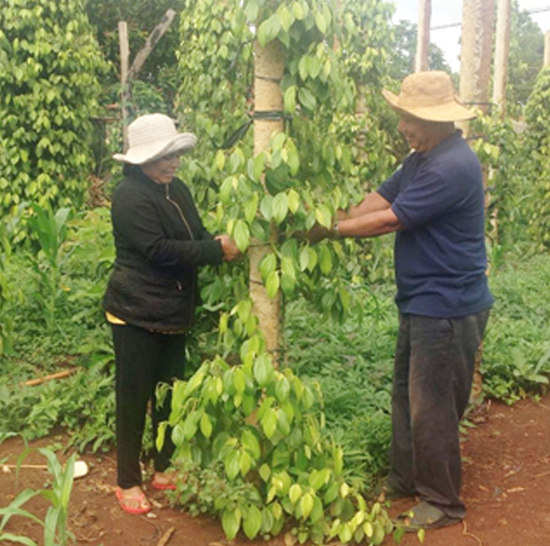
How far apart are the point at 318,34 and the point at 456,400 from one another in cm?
170

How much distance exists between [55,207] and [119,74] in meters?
6.29

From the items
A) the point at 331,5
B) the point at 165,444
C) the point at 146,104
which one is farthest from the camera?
the point at 146,104

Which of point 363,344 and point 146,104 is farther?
point 146,104

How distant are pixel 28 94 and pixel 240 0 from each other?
6.05 m

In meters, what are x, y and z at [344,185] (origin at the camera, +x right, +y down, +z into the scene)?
(0.31, -0.39, 3.79)

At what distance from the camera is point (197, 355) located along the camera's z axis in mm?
4428

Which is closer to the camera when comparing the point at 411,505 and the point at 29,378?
the point at 411,505

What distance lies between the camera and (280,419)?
332 centimetres

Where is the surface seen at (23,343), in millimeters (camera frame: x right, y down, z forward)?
(-1755, 491, 5937)

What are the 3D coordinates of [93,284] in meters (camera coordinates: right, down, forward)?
(-1.33, 0.08, 6.27)

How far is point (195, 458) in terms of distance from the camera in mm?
3524

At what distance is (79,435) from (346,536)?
1757 millimetres

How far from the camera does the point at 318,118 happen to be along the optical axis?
3.73 meters

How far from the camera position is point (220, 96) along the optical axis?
13.9ft

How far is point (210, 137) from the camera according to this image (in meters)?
4.37

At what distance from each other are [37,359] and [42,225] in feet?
3.20

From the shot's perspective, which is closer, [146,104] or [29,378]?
[29,378]

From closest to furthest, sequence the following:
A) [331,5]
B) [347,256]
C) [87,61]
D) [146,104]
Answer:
1. [331,5]
2. [347,256]
3. [87,61]
4. [146,104]

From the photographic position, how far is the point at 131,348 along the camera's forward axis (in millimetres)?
3803

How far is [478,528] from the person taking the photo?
3.66 m

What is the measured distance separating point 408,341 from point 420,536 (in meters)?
0.88

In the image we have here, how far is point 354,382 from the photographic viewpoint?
16.5 ft
